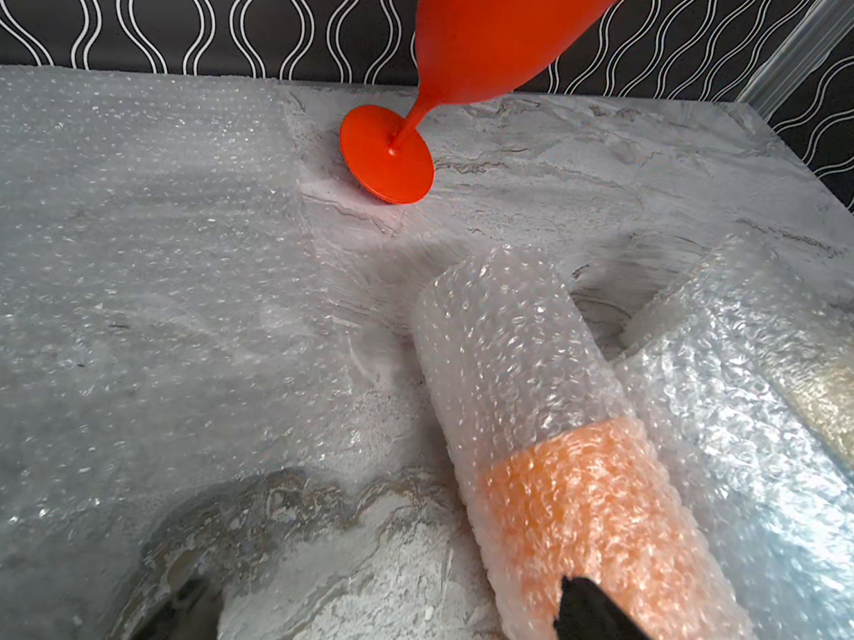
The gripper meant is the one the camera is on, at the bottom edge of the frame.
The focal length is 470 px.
Looking at this frame, how far are the fingertips from the bubble wrap roll at pixel column 835, row 378? (Unit: meters)
=> 0.287
Determine whether the bubble wrap sheet at pixel column 571, row 500 is positioned to the right of the gripper in the frame. (Y/N)
=> Y.
Suppose you drive the end effector forward by 0.14 m. Would you still come up short of the bubble wrap sheet at pixel column 571, row 500? (Y/N)
=> N.
